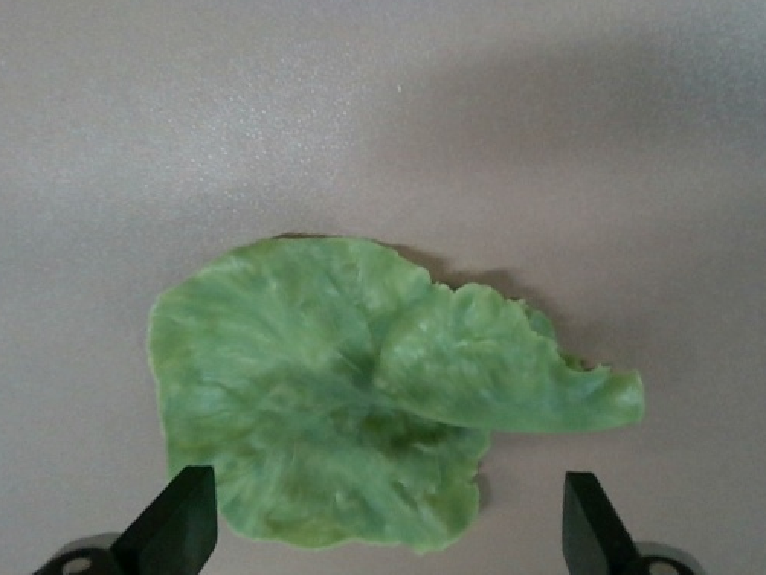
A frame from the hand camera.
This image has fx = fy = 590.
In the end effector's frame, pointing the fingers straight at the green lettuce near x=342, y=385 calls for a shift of 0.015 meters to the left and 0.029 meters up.
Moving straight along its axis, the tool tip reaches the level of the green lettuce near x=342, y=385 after 0.013 meters.
